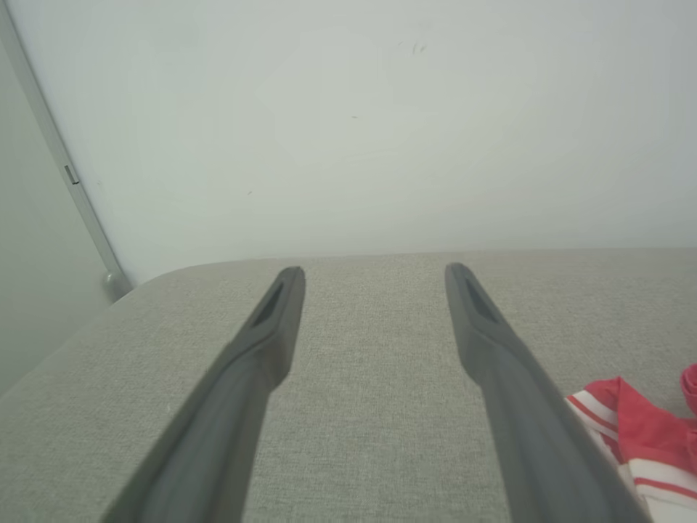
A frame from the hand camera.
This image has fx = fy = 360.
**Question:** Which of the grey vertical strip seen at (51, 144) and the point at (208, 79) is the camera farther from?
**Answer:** grey vertical strip seen at (51, 144)

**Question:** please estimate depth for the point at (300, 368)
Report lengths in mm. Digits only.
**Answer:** 300

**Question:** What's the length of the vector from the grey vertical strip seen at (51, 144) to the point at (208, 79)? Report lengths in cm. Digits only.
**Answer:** 34.7

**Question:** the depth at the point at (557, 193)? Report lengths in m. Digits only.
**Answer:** 0.564

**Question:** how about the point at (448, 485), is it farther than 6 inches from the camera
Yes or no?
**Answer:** Yes.

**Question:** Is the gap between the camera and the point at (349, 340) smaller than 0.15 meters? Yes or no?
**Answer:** No.

